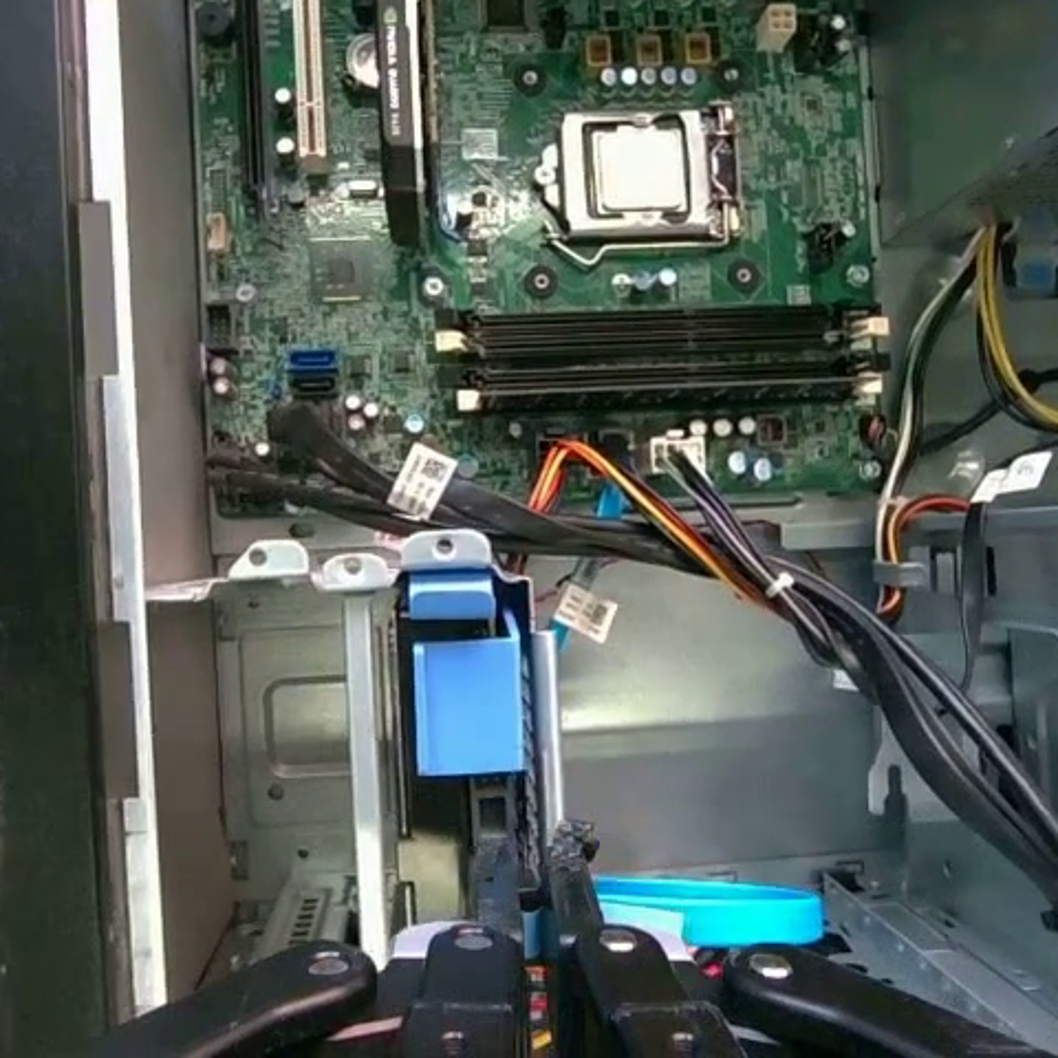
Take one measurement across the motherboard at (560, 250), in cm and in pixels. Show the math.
Physical size ≈ 24.7 cm
Opposite edges: (201, 250), (873, 250)
Size in pixels = 873 − 201 = 672 px
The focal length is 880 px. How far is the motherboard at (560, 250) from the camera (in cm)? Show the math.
Distance from the camera = focal length × physical size / size in pixels = 880 × 24.7 / 672 = 32.3 cm
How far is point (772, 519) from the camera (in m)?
0.33
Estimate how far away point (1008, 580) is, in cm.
26.0
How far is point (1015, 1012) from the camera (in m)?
0.23
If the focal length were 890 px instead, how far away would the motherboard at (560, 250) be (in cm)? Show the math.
Distance from the camera = focal length × physical size / size in pixels = 890 × 24.7 / 672 = 32.7 cm
